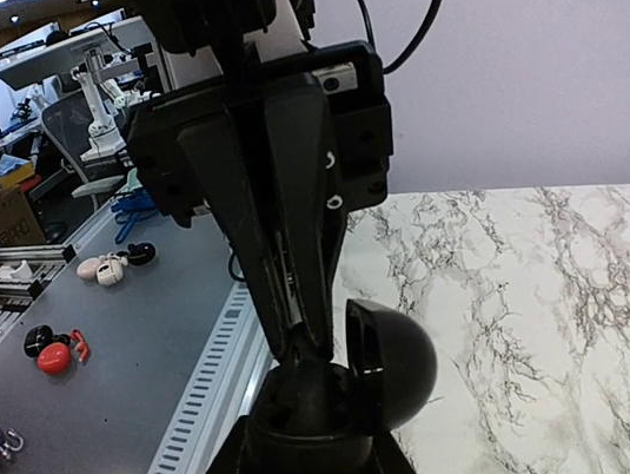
The distance from the camera to the spot at column 543, row 145 is 654 millimeters.
The distance from the camera to the spot at column 418, row 68 is 633 millimeters.
The distance from the camera to the spot at column 423, row 119 is 680 millimeters.
The distance from the camera to the spot at column 51, row 324 is 519 millimeters.
